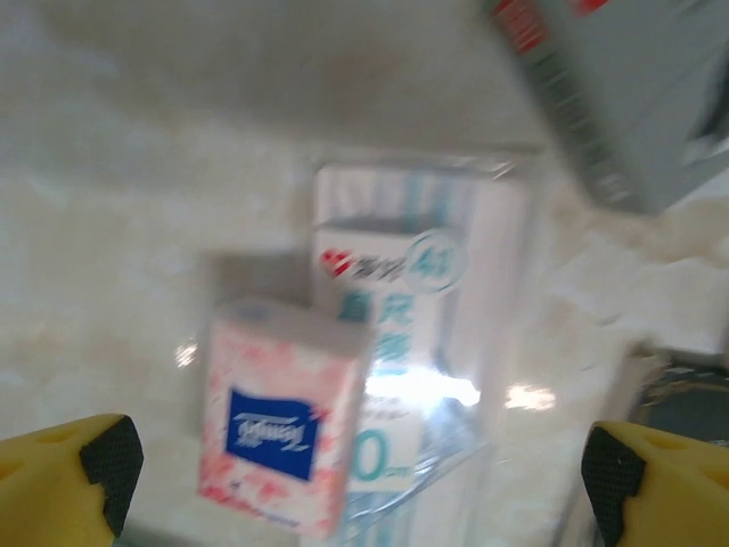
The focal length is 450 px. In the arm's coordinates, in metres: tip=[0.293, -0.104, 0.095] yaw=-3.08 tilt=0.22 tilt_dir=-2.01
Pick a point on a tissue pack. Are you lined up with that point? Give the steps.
Tissue pack: pixel (285, 416)
Going straight down, the gripper lands at: (343, 346)
Error right in the picture ≈ -0.019 m
Error up in the picture ≈ -0.024 m
Picture right, in the arm's axes = (cos(yaw), sin(yaw)) = (cos(-3.08), sin(-3.08)) = (-0.998, -0.062)
Picture up, in the arm's axes = (-sin(yaw), cos(yaw)) = (0.062, -0.998)
Move = error right × picture right + error up × picture up = -0.019 × (-0.998, -0.062) + (-0.024) × (0.062, -0.998) = (0.017, 0.025) m
Goal = tip + move = (0.293, -0.104) + (0.017, 0.025) = (0.310, -0.079) m
Length of the move = √(0.017² + 0.025²) = 0.030 m
Lined up (within 0.02 m)? 0.030 ≥ 0.02, so no
